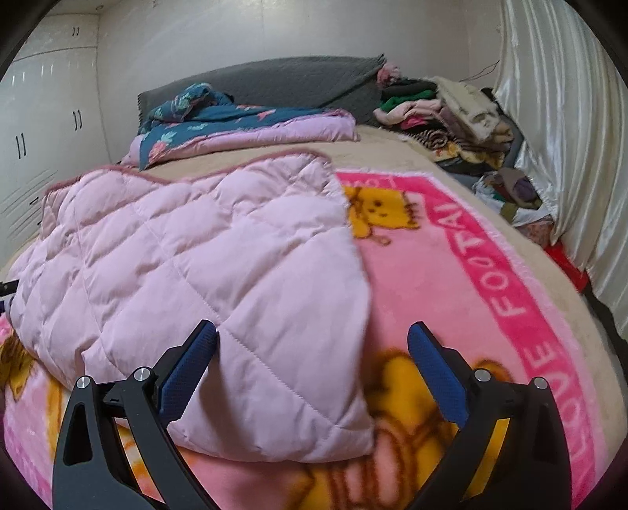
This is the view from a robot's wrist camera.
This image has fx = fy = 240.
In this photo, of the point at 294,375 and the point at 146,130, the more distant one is the point at 146,130.
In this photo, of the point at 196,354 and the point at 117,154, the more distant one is the point at 117,154.
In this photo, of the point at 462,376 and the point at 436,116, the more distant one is the point at 436,116.
